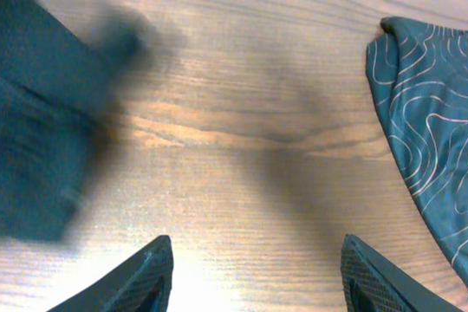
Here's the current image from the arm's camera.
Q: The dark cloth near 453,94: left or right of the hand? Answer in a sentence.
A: In the photo, the dark cloth near 453,94 is found to the right of the gripper.
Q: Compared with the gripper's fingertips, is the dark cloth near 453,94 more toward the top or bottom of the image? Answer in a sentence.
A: The dark cloth near 453,94 is closer to the top edge than the gripper's fingertips.
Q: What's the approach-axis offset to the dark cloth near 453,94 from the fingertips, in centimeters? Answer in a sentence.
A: In the gripper's forward direction, the gap from the tips to the dark cloth near 453,94 measures 26.5 cm.
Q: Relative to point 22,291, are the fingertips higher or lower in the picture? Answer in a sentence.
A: The fingertips are higher in the picture.
